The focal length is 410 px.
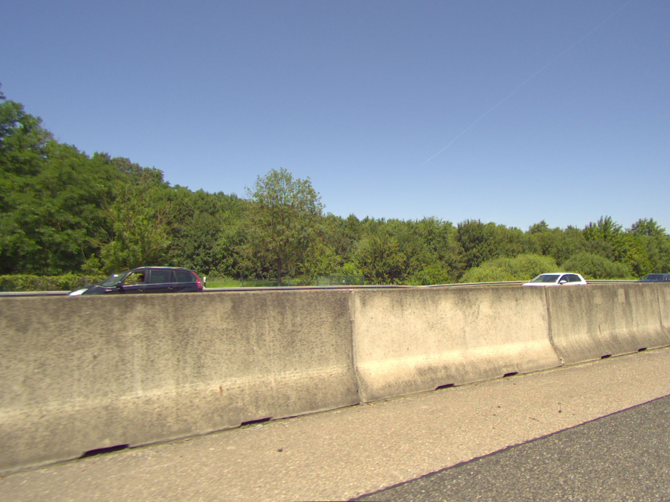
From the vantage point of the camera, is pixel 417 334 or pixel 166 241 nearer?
pixel 417 334

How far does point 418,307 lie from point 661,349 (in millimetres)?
5079

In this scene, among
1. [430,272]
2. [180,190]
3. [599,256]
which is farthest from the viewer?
[180,190]

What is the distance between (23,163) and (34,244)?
42.6 ft

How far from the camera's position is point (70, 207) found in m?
51.1

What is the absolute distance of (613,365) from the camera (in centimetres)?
592

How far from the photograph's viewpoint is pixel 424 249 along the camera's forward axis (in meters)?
57.8

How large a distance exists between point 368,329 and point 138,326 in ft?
7.63

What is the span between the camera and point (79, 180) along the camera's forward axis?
2025 inches

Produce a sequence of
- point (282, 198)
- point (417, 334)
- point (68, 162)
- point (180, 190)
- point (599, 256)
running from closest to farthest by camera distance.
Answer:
point (417, 334), point (282, 198), point (68, 162), point (599, 256), point (180, 190)

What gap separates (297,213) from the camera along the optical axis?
137 feet

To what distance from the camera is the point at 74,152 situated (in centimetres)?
5659

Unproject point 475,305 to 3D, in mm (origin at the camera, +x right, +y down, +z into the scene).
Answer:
(1888, 704, 5498)

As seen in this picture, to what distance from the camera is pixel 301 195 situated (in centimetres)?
4236

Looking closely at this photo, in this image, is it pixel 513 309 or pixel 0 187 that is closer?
pixel 513 309

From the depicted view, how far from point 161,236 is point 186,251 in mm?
43923

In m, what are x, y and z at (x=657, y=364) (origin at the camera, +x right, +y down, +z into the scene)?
(4.72, 1.59, 5.97)

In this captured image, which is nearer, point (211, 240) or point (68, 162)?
point (68, 162)

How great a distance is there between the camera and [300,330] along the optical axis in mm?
4186

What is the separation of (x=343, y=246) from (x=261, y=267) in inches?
508

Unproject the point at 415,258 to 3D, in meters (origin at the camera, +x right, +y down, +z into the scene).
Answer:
(10.85, 0.97, 55.38)

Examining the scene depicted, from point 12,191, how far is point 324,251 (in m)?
36.5

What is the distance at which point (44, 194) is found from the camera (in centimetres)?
4783
